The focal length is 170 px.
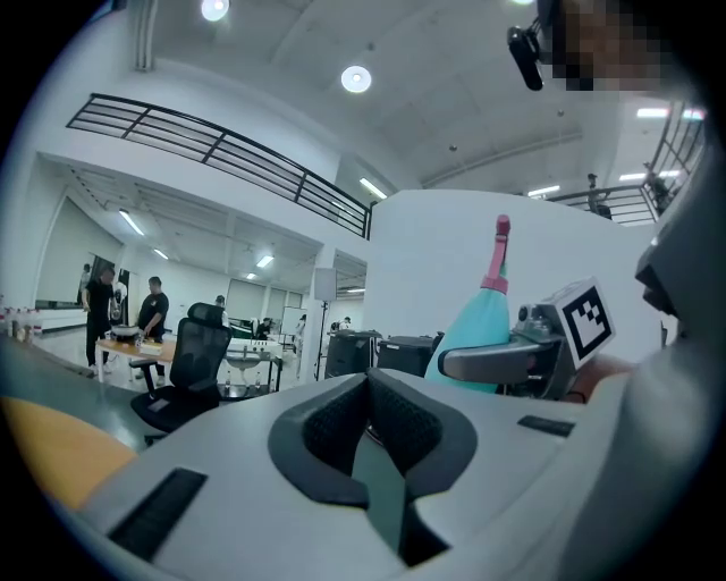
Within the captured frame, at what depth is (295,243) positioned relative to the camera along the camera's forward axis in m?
3.119

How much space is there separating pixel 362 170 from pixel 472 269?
422.9cm

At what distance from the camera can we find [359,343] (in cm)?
187.4

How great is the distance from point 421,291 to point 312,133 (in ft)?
12.344

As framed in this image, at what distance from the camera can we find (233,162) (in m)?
1.756

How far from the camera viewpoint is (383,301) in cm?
268.3

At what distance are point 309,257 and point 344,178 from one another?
2.749 meters

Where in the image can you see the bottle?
[482,330]

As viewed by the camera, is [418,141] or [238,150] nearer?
[238,150]

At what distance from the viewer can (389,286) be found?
267.1 centimetres

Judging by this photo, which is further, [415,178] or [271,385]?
[415,178]

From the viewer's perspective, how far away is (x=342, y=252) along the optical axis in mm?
2816

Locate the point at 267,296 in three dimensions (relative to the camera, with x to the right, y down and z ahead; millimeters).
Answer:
(-3873, 436, 6295)

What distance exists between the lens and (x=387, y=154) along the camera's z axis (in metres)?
3.939

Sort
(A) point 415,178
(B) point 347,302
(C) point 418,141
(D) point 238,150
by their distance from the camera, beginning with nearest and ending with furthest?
(D) point 238,150 → (C) point 418,141 → (A) point 415,178 → (B) point 347,302

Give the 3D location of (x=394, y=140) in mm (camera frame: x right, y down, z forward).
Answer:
(832, -4061, 3883)

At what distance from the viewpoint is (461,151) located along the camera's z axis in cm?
373.0

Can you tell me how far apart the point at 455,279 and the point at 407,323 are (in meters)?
0.869
